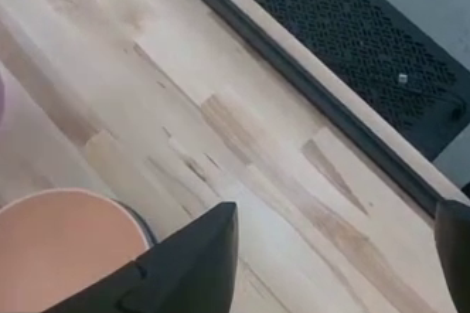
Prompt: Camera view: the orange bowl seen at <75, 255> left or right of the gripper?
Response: Left, that's it.

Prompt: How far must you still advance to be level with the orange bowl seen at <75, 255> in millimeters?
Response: That'd be 288 mm.

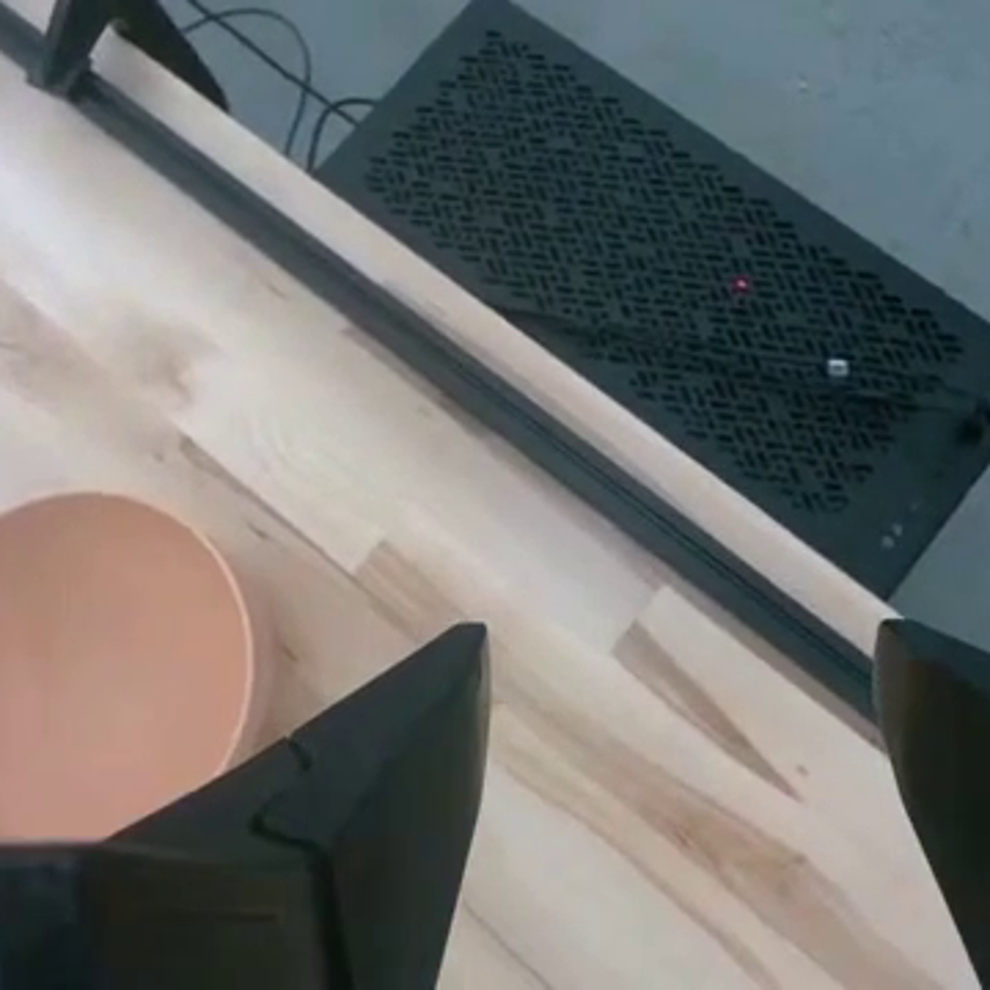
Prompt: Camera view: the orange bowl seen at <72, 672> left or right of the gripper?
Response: Left, that's it.

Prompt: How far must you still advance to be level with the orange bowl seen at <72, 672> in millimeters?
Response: That'd be 268 mm.

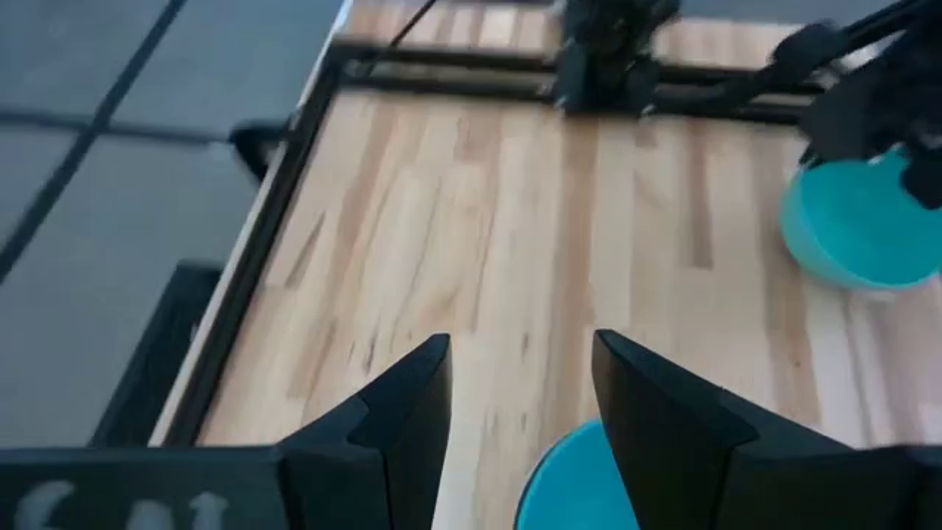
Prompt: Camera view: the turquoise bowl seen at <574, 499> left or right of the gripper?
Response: Right, that's it.

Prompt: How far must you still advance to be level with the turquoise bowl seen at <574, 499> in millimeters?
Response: That'd be 123 mm.

